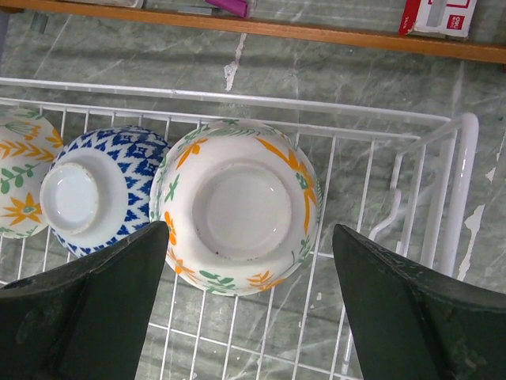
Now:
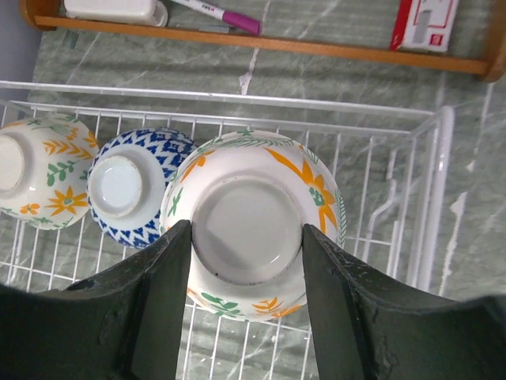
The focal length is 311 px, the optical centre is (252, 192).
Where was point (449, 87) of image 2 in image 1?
[469, 80]
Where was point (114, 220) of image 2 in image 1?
[71, 236]
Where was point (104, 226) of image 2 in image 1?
[63, 241]
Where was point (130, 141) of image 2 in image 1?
[89, 144]
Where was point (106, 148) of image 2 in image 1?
[63, 152]
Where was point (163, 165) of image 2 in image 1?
[125, 174]
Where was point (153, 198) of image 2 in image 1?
[115, 212]
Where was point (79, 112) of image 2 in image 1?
[43, 107]
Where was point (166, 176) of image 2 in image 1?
[129, 187]
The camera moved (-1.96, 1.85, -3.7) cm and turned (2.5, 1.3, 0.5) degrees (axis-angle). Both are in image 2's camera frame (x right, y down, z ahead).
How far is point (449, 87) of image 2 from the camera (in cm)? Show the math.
Match in image 1: (469, 80)
Lens distortion: small
With the camera's turn undone = (469, 80) rotated by (-2.5, -1.3, -0.5) degrees = (455, 95)
Shift in y = 95 - 87 = 8 px, too small to triangulate
Estimated depth ≈ 28.1 cm
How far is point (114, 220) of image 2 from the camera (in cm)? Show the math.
Match in image 1: (71, 236)
Lens distortion: small
With the camera's turn undone = (71, 236) rotated by (-2.5, -1.3, -0.5) degrees = (61, 252)
Shift in x = 61 - 114 = -53 px
Pixels from centre = 61 - 252 = -191 px
Depth = (focal length × move right - pixels from centre × move ahead) / shift = (311 × (-1.96) - (-191) × (-3.7)) / (-53) = (-609.56 - 706.7) / (-53) = -1316.26 / (-53) = 24.8 cm
